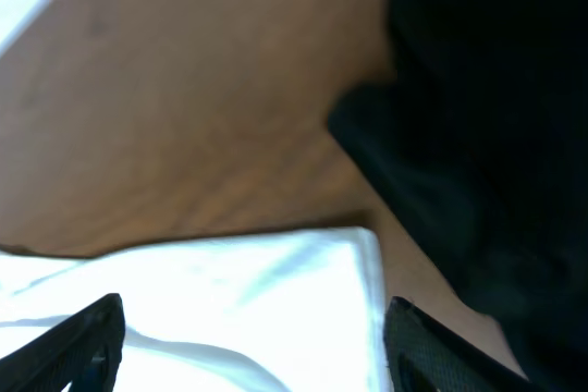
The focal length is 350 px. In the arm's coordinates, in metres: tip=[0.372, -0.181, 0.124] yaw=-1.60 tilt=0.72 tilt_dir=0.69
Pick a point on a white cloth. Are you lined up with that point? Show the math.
White cloth: pixel (254, 308)
Spot straight below the gripper: (367, 272)
Error right in the picture: about -0.077 m
Error up in the picture: about -0.030 m
Picture right, in the arm's axes = (cos(yaw), sin(yaw)) = (cos(-1.60), sin(-1.60)) = (-0.029, -1.000)
Picture up, in the arm's axes = (-sin(yaw), cos(yaw)) = (1.000, -0.029)
Move = error right * picture right + error up * picture up = -0.077 * (-0.029, -1.000) + (-0.030) * (1.000, -0.029) = (-0.028, 0.078) m
Goal = tip + move = (0.372, -0.181) + (-0.028, 0.078) = (0.344, -0.103) m
Length of the move = sqrt((-0.028)^2 + 0.078^2) = 0.083 m
Lined up (within 0.02 m)? 0.083 >= 0.02, so no
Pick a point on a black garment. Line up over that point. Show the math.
Black garment: pixel (474, 139)
Spot straight below the gripper: (367, 272)
Error right in the picture: about 0.057 m
Error up in the picture: about 0.070 m
Picture right, in the arm's axes = (cos(yaw), sin(yaw)) = (cos(-1.60), sin(-1.60)) = (-0.029, -1.000)
Picture up, in the arm's axes = (-sin(yaw), cos(yaw)) = (1.000, -0.029)
Move = error right * picture right + error up * picture up = 0.057 * (-0.029, -1.000) + 0.070 * (1.000, -0.029) = (0.068, -0.059) m
Goal = tip + move = (0.372, -0.181) + (0.068, -0.059) = (0.440, -0.240) m
Length of the move = sqrt(0.068^2 + (-0.059)^2) = 0.090 m
Lined up to begin with (within 0.02 m)? 0.090 >= 0.02, so no
